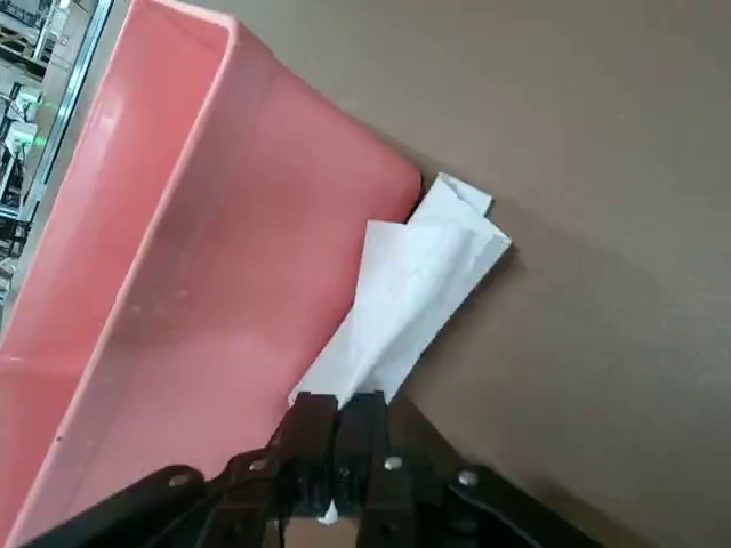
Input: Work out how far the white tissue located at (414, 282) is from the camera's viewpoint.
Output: 6.8 inches
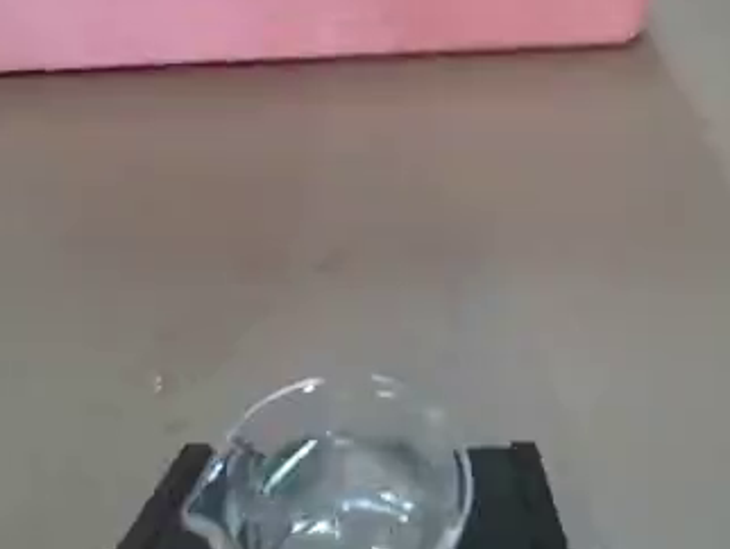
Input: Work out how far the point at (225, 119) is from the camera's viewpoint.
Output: 12.0 inches
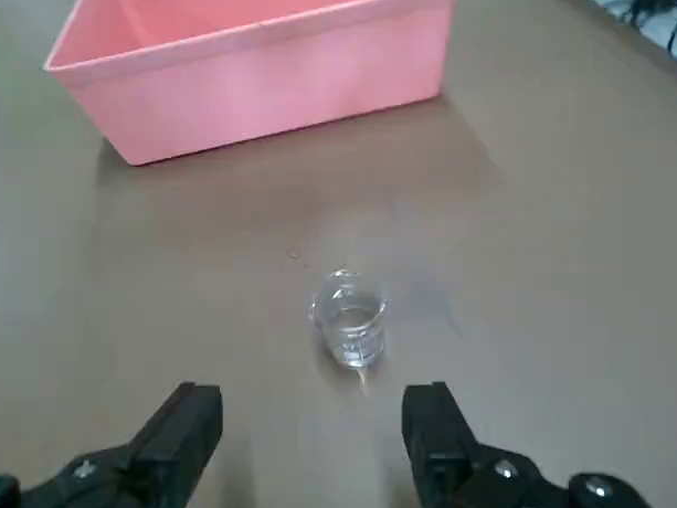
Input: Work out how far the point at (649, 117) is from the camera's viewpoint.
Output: 13.7 inches
